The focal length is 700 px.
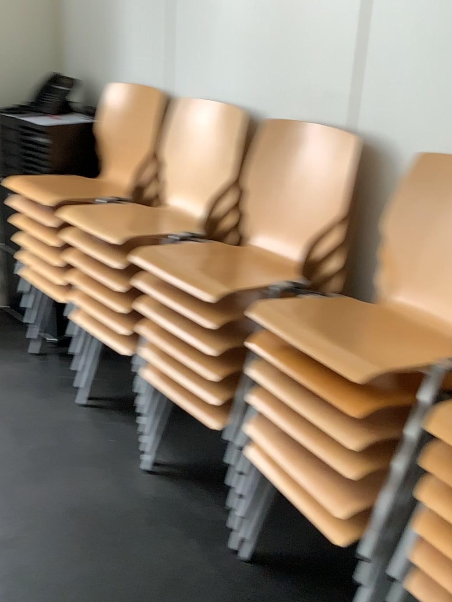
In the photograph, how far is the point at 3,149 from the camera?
332 centimetres

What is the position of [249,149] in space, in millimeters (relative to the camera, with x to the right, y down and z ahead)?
(81, -518, 2392)

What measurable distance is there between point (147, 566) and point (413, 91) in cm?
156

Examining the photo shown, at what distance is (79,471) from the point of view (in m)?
2.48

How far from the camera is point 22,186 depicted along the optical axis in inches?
108

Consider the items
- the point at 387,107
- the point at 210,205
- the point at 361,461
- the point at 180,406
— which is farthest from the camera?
the point at 210,205

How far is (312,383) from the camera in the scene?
1.66 metres

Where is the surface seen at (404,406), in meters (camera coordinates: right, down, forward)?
(0.40, 0.24, 1.60)

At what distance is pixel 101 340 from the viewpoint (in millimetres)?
2518

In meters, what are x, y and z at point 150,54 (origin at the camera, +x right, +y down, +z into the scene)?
(-0.31, -1.02, 2.86)

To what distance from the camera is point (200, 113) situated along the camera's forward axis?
2526 mm

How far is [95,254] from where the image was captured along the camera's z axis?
7.93 feet

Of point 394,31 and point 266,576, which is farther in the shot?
point 266,576

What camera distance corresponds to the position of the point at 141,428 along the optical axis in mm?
2470

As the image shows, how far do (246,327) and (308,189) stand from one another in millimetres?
494

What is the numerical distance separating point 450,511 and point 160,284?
1.05 meters

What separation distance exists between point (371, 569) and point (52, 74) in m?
2.85

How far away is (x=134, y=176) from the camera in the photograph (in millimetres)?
2791

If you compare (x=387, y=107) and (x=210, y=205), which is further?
(x=210, y=205)

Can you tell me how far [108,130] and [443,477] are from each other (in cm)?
209

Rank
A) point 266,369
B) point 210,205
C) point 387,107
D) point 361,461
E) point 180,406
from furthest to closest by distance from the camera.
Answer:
1. point 210,205
2. point 180,406
3. point 387,107
4. point 266,369
5. point 361,461

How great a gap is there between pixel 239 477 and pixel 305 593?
0.37 m
